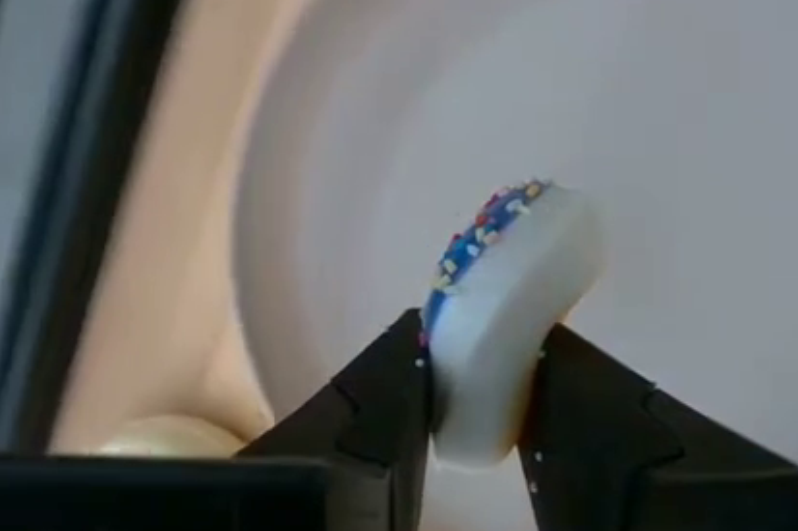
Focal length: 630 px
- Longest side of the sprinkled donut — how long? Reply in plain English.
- close to 4.2 cm
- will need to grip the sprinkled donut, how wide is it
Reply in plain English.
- I'd put it at 1.7 cm.
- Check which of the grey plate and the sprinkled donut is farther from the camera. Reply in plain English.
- Farther: the grey plate
